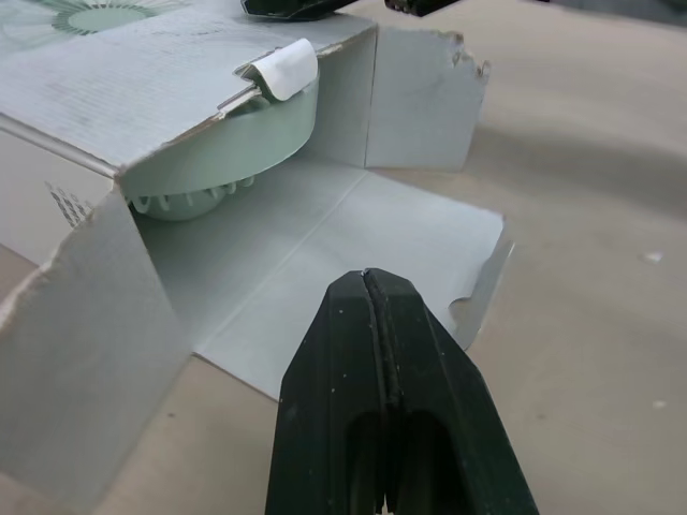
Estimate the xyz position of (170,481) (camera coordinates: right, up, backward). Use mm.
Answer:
(-49, -63, -118)

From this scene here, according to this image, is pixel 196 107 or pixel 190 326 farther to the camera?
pixel 190 326

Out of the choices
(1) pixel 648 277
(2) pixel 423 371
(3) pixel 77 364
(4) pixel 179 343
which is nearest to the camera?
(2) pixel 423 371

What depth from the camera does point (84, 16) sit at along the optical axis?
175mm

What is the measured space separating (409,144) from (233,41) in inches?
4.52

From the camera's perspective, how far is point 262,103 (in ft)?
0.461

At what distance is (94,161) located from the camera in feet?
0.316

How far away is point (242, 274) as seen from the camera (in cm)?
17.9

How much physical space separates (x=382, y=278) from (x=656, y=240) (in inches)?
7.70

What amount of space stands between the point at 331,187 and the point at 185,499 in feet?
0.523

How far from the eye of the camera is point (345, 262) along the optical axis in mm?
189

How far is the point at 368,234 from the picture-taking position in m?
0.204

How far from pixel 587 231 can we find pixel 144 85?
208 mm

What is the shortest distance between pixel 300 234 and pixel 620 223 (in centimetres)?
16.8

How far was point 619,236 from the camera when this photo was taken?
8.34 inches

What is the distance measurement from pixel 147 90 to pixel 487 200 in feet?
0.571

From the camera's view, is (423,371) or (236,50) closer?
(423,371)

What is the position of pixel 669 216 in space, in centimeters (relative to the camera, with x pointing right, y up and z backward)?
(17.6, 2.2, -22.7)

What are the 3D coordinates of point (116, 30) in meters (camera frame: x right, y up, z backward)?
(-0.087, 0.087, -0.160)

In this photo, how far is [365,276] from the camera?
0.292ft

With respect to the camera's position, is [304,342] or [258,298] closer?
[304,342]

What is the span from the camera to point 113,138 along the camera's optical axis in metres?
0.102

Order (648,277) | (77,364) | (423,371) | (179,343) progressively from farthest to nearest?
(648,277) > (179,343) > (77,364) > (423,371)
